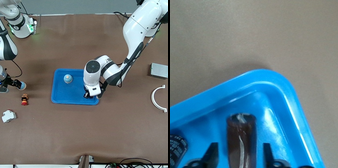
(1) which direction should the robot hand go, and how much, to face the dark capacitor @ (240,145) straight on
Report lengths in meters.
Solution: Needs 0.002 m right and 0.023 m up to point at the dark capacitor @ (240,145).
